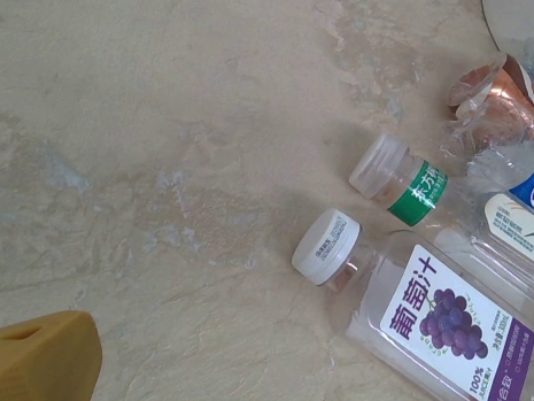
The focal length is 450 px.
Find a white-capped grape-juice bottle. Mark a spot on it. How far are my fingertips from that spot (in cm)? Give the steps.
Where the fingertips would meet: pixel (317, 327), depth: about 9.4 cm
White-capped grape-juice bottle: pixel (408, 303), depth: about 23.1 cm
Ahead = object depth - fingertip depth = 23.1 - 9.4 = 13.7 cm
Right of the fingertips: about 4.8 cm
Down from the fingertips: about 3.8 cm
Total distance = sqrt(ahead^2 + right^2 + down^2) = sqrt(13.7^2 + 4.8^2 + 3.8^2) = 15.0 cm
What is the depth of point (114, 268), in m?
0.220
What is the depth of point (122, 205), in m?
0.233
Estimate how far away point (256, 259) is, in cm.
25.1
